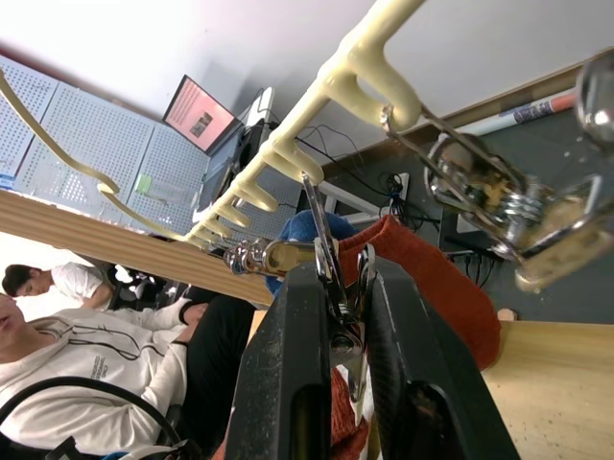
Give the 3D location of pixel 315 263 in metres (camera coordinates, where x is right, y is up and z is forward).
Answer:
(0.002, -0.009, 0.091)

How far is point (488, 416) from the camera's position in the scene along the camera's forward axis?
0.058 meters

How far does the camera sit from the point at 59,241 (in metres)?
0.450

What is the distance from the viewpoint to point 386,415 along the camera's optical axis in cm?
6.9

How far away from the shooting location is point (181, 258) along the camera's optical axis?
20.63 inches

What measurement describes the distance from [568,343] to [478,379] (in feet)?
0.860

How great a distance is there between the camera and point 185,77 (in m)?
1.281

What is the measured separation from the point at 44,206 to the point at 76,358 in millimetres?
673

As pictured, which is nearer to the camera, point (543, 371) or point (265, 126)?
point (543, 371)

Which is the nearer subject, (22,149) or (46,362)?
(46,362)

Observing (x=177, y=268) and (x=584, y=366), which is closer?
(x=584, y=366)

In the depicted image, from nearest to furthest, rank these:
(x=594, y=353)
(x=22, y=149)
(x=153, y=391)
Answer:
(x=594, y=353) → (x=153, y=391) → (x=22, y=149)

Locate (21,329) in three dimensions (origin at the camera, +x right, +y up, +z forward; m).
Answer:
(-0.725, -0.260, 0.934)

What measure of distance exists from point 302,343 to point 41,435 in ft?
3.413

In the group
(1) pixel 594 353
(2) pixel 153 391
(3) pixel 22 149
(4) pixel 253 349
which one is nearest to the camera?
(4) pixel 253 349

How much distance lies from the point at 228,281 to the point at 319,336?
1.670 ft

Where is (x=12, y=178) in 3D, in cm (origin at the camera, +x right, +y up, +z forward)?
(-113.3, 18.5, 141.7)

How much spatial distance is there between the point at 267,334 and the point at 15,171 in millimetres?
1768

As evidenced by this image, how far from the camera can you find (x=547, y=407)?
0.854 feet

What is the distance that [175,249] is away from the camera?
0.526 meters

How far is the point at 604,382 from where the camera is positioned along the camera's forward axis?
240mm

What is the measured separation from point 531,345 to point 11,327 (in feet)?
3.677

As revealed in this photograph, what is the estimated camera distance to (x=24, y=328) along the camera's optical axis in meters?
0.940
